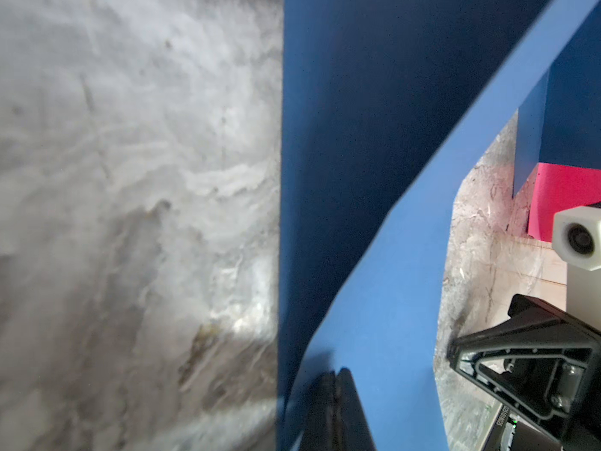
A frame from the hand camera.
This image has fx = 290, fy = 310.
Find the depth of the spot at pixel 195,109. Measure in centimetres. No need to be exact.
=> 6 centimetres
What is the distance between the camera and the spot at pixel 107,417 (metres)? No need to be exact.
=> 0.06 metres
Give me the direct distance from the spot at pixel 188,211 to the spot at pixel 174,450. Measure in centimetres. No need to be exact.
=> 5 centimetres
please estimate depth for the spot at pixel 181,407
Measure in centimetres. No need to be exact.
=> 7 centimetres
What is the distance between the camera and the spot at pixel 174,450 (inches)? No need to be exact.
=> 3 inches
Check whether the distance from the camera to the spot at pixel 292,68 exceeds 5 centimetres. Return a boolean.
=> true
